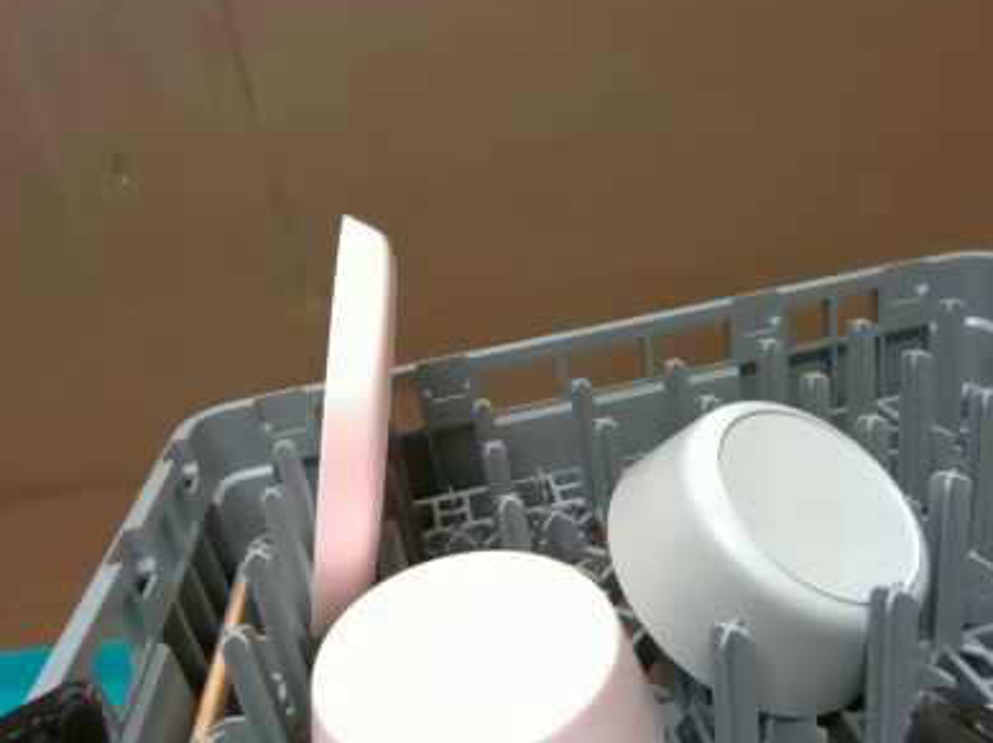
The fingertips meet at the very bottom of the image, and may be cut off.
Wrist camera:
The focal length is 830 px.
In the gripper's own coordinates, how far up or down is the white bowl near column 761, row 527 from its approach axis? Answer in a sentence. Move 0.069 metres down.
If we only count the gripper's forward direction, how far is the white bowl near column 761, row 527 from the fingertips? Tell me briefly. 0.157 metres forward.
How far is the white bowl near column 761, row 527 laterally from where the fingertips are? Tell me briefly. For the white bowl near column 761, row 527: 0.082 metres right.
